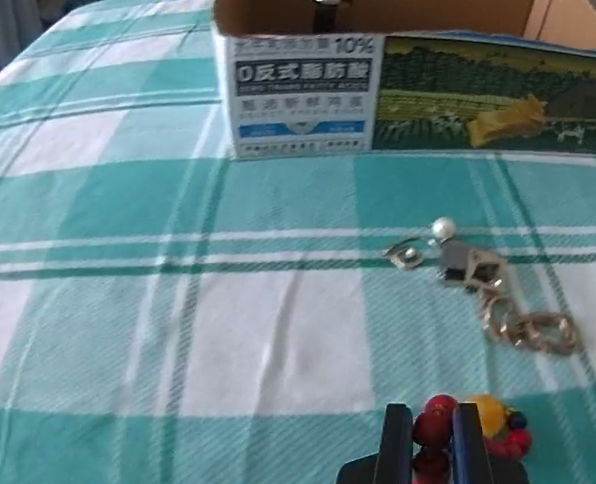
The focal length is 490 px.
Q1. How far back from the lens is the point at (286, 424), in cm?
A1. Looks like 17.4 cm.

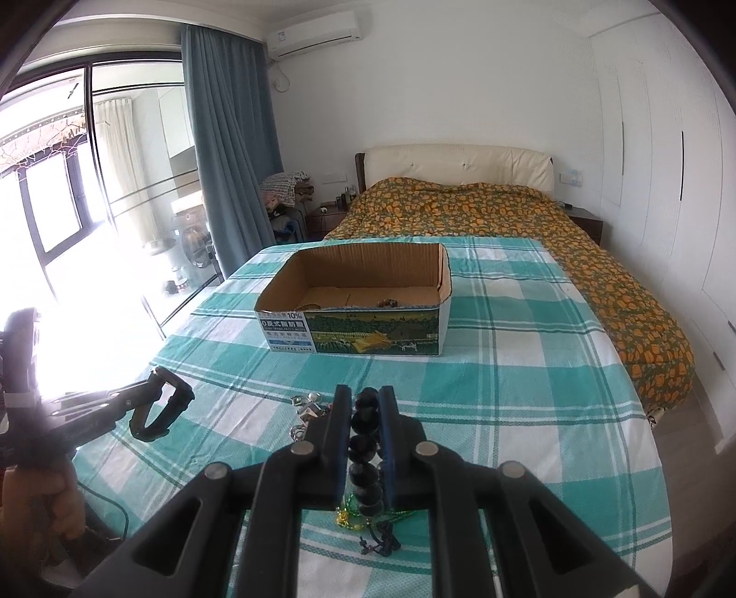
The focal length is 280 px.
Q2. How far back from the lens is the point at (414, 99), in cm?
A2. Looks like 184.7 cm.

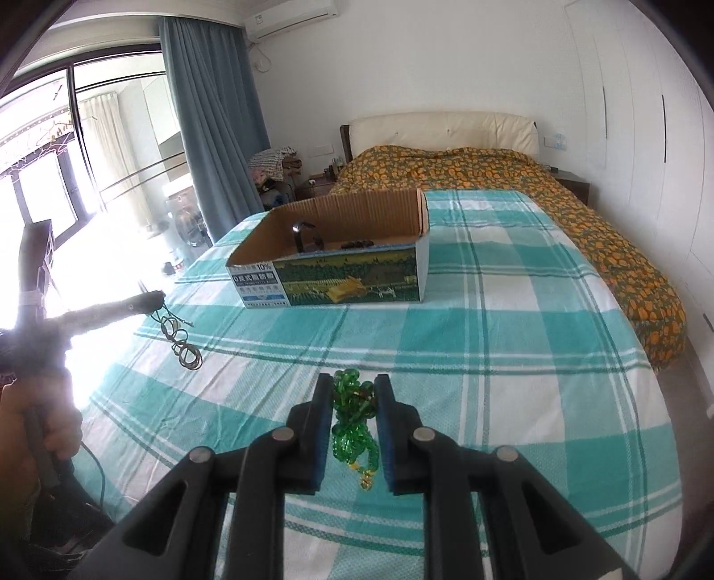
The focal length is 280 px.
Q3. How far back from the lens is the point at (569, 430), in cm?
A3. Looks like 17.0 cm.

